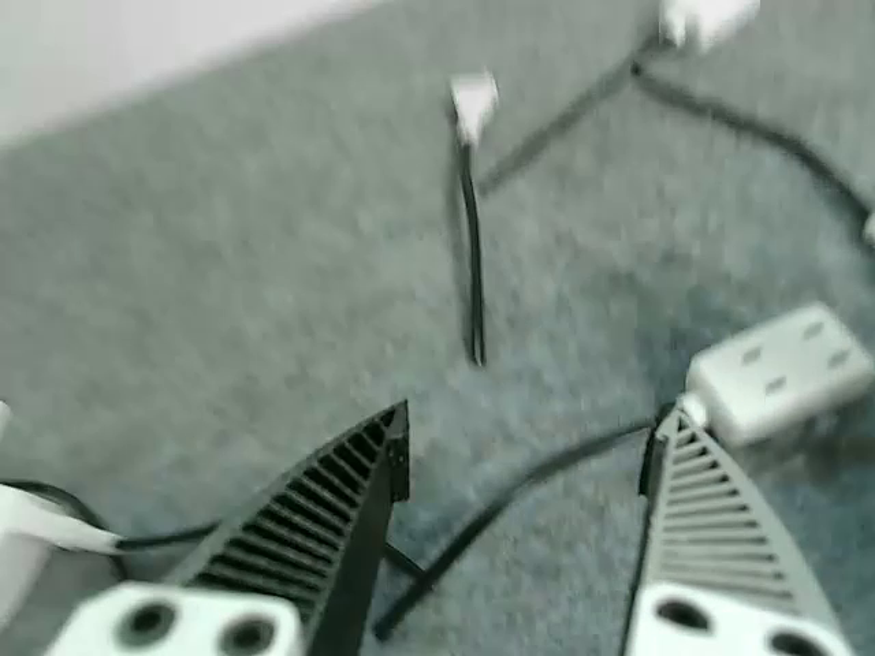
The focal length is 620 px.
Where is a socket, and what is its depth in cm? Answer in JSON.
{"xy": [785, 373], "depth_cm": 19.3}
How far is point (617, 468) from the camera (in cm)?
20.8
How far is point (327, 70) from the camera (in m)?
0.380
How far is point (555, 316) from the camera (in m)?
0.246
